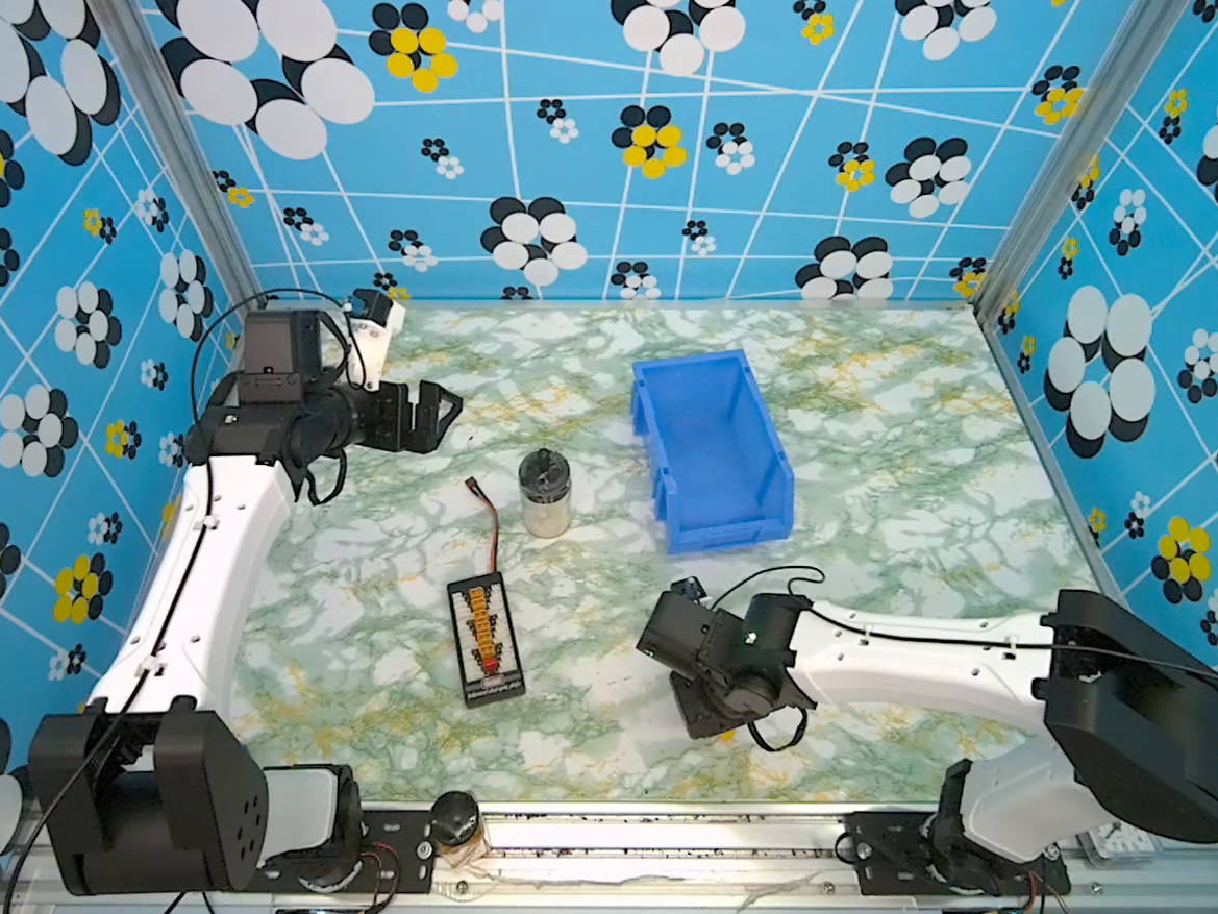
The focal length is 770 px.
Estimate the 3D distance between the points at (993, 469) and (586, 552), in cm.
56.1
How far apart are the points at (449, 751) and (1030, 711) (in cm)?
57.7
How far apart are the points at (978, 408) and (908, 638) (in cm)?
68.0
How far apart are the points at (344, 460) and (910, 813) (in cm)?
65.6
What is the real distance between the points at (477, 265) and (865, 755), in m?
0.84
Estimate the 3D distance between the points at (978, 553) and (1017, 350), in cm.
38.3
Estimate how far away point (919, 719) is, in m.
0.83
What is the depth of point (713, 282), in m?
1.24
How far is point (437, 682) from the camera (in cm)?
86.0
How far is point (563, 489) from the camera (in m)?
0.90
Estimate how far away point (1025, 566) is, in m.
0.95
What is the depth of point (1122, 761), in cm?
41.9
